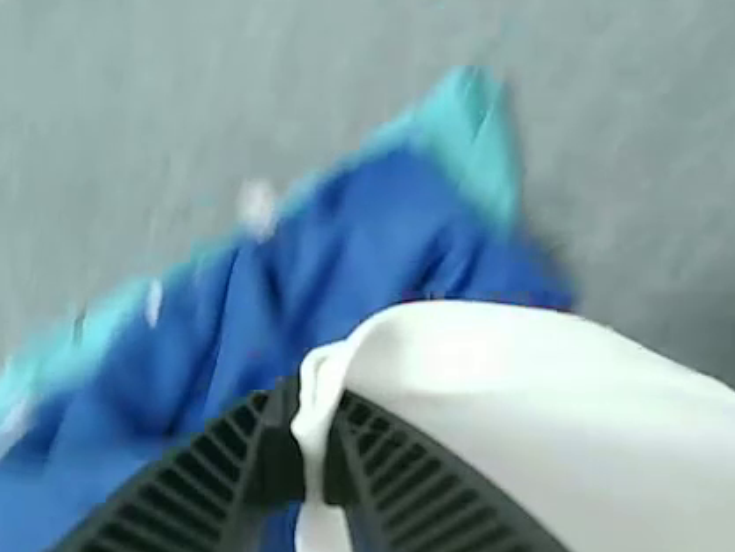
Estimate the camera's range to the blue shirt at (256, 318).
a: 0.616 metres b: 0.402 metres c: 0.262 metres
c
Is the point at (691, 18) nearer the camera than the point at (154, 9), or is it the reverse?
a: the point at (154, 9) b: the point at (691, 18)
b
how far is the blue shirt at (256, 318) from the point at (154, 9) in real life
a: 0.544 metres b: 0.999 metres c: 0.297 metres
c
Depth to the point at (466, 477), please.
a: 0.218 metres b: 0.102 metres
b
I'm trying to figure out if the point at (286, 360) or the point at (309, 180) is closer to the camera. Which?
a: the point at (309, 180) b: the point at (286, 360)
b
